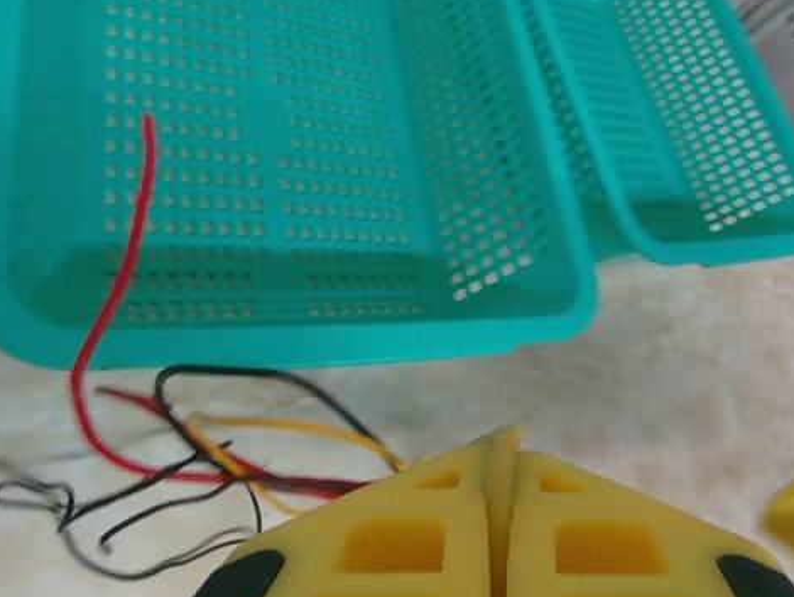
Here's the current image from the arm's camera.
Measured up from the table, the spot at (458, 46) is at 0.05m.
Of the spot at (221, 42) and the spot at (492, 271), the spot at (221, 42) is lower.
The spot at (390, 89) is 0.00m above the table.
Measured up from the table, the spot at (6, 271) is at 0.10m.
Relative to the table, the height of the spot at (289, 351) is 0.10m.
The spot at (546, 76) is 0.10m above the table.
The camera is 0.34m above the table.
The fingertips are 0.26m off the table.
